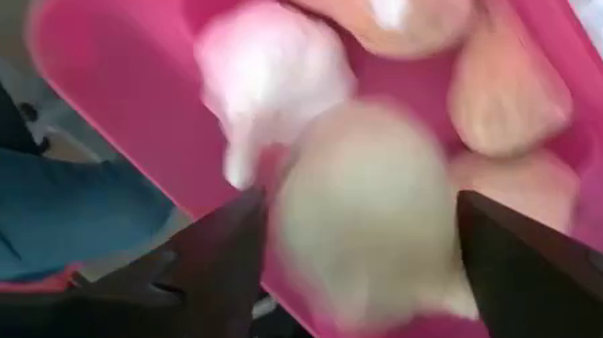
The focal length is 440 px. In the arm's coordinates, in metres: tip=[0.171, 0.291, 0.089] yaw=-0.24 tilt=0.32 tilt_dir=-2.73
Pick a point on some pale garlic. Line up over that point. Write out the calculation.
Pale garlic: at (371, 213)
Where the gripper would land: (367, 203)
Offset right in the image ≈ 0.001 m
Offset up in the image ≈ 0.003 m
Image right, in the arm's axes = (cos(yaw), sin(yaw)) = (cos(-0.24), sin(-0.24)) = (0.971, -0.238)
Image up, in the arm's axes = (-sin(yaw), cos(yaw)) = (0.238, 0.971)
Move = offset right × image right + offset up × image up = 0.001 × (0.971, -0.238) + 0.003 × (0.238, 0.971) = (0.002, 0.003) m
Goal = tip + move = (0.171, 0.291) + (0.002, 0.003) = (0.173, 0.294) m
Length of the move = √(0.002² + 0.003²) = 0.004 m
Lined up already (within 0.02 m)? 0.004 < 0.02, so yes
